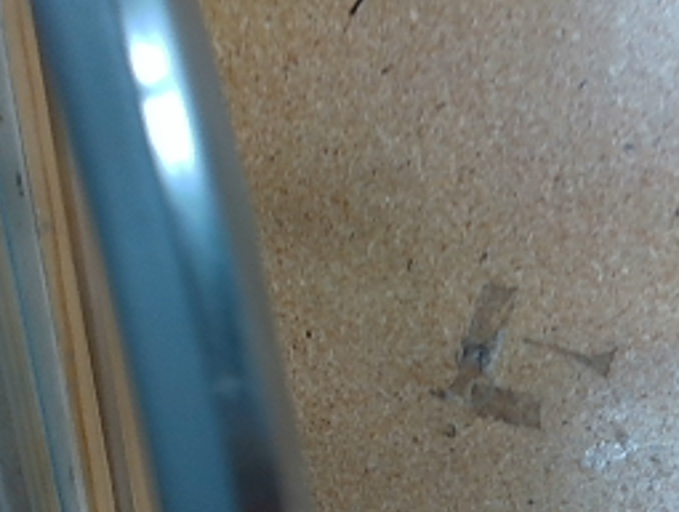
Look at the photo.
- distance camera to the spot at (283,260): 28.4 cm
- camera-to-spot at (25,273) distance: 23.3 cm
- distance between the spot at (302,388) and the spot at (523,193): 10.2 cm
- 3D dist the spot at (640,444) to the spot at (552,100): 11.1 cm
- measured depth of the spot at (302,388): 28.6 cm
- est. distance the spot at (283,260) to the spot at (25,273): 8.5 cm
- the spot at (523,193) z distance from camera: 25.7 cm
